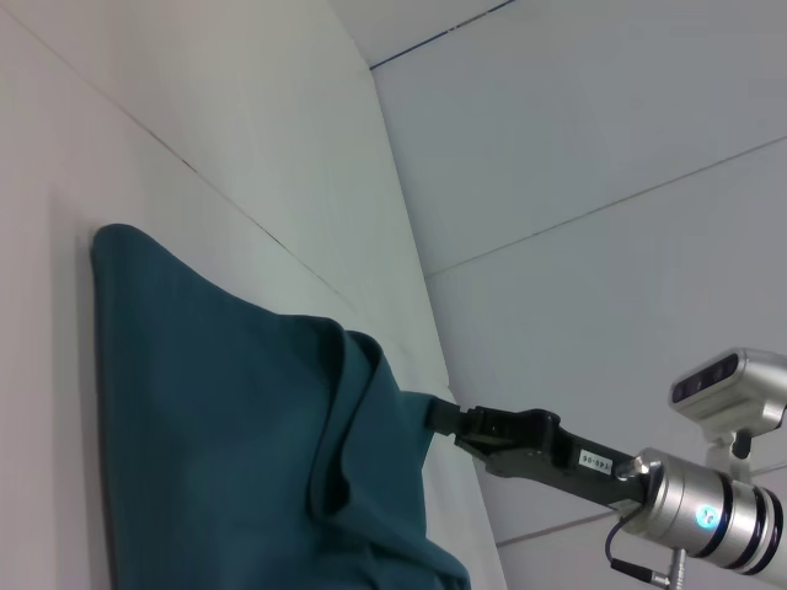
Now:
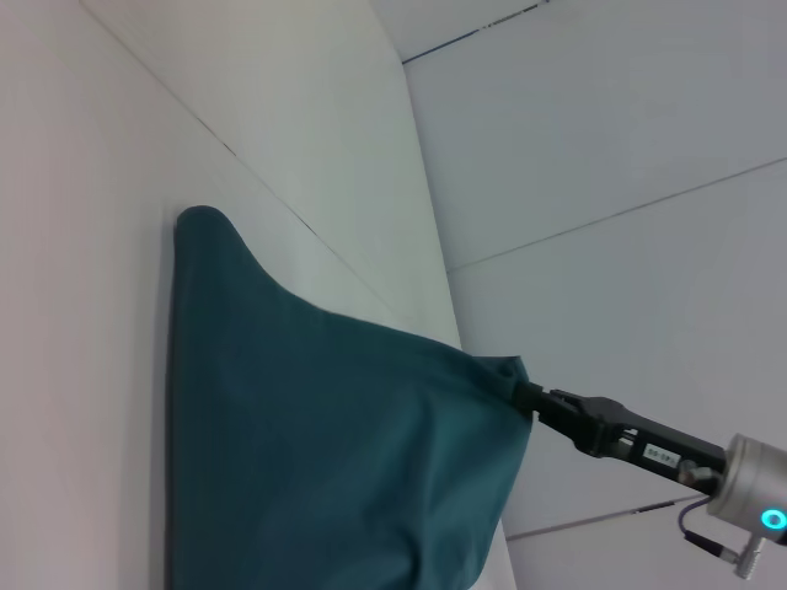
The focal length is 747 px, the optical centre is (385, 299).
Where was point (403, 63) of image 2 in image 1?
[371, 68]
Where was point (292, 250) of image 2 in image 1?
[255, 263]
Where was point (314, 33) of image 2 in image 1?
[274, 42]
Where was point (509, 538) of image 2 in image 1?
[500, 544]
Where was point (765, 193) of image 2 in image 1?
[739, 183]
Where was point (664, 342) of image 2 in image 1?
[646, 337]
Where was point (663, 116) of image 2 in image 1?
[633, 110]
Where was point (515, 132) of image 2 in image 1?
[487, 133]
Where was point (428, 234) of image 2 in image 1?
[404, 239]
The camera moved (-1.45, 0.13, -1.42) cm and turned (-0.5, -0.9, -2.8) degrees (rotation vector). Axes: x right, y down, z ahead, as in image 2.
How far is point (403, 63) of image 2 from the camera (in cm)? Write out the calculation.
Same point in image 1: (371, 68)
Lens distortion: small
Corrected for the turn = (371, 68) rotated by (0.5, 0.9, 2.8) degrees = (394, 61)
Parallax in x = 394 - 403 = -9 px, too small to triangulate
Depth ~ 121.7 cm
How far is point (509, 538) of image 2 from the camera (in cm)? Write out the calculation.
Same point in image 1: (500, 544)
Lens distortion: small
Corrected for the turn = (500, 544) rotated by (0.5, 0.9, 2.8) degrees = (500, 543)
Parallax in x = 500 - 509 = -9 px, too small to triangulate
Depth ~ 93.5 cm
